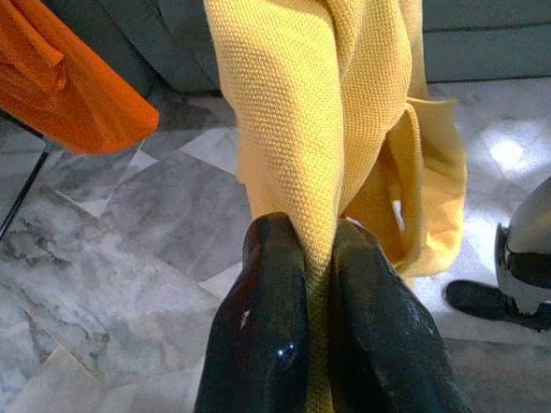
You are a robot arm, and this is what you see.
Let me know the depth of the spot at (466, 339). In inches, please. ~26.3 in
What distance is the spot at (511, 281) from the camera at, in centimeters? ~46.1 cm
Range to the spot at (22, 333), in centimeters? ~88.9 cm
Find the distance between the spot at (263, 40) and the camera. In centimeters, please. ~7.9 cm
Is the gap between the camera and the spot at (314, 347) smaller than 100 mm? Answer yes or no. Yes
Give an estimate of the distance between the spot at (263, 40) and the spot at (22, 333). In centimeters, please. ~105.9 cm
